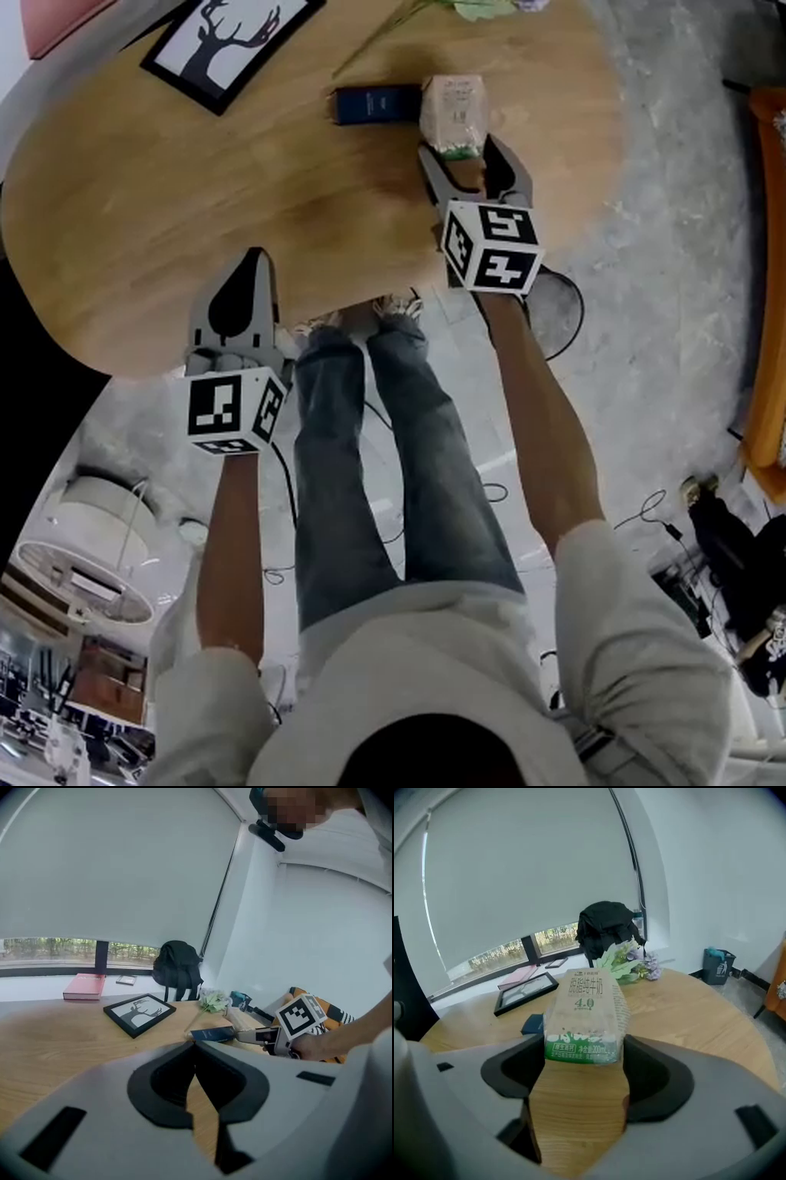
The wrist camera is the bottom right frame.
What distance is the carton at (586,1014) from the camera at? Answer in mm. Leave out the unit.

94

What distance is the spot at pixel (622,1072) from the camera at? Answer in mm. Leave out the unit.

120

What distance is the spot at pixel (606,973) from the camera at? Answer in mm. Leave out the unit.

127

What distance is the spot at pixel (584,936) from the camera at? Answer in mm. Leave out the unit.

663

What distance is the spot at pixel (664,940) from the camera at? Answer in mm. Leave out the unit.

705

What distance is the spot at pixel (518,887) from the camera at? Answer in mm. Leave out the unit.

521

